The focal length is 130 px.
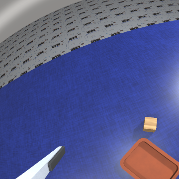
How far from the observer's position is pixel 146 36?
1.494ft

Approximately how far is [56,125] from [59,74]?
191 millimetres

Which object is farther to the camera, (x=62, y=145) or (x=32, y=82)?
(x=32, y=82)

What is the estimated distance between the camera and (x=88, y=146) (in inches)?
12.07

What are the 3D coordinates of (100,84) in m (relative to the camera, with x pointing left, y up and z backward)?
(-0.035, 0.016, -0.394)

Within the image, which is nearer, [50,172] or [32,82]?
[50,172]

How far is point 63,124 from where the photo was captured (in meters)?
0.360

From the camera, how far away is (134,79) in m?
0.367

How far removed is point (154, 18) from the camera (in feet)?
6.657

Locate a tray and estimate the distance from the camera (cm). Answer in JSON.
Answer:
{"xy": [150, 162], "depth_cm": 23.7}

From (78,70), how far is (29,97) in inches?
8.58

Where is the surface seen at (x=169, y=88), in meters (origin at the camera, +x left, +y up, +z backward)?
(-0.229, 0.004, -0.316)

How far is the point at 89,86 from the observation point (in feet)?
1.318

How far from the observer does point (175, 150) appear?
0.231 meters

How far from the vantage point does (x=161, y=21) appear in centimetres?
192.0

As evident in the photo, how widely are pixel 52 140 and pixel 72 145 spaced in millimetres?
70

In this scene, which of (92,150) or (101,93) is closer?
(92,150)

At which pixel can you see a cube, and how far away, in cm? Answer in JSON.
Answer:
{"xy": [150, 124], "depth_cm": 26.0}

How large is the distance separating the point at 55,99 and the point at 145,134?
295mm
